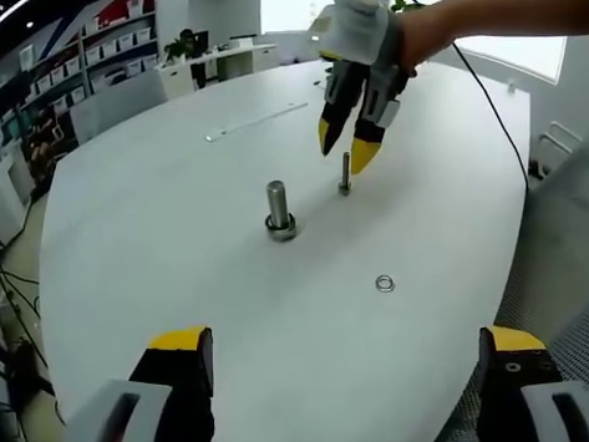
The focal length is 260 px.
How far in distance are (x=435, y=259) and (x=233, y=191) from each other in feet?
0.946

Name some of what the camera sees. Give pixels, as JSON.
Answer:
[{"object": "small bolt", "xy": [344, 171]}]

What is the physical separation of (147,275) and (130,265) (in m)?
0.039

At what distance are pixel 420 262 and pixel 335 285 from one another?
0.097 meters

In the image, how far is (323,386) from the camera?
0.177 meters

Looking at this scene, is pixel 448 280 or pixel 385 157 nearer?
pixel 448 280

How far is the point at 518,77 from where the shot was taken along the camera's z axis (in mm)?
1467

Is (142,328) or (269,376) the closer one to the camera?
(269,376)

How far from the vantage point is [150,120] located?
2.480 ft

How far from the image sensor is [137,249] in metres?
0.307

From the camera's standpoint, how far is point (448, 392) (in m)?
0.152

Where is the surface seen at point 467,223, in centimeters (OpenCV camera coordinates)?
(22.5, 0.4, 29.2)

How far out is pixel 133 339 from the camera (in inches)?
8.38

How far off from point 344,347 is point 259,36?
465.6 cm

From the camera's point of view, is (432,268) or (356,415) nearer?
(356,415)

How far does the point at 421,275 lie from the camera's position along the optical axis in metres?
0.244

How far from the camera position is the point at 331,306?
9.12 inches

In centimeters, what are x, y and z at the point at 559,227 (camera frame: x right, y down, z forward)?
(35.7, 1.0, 22.2)
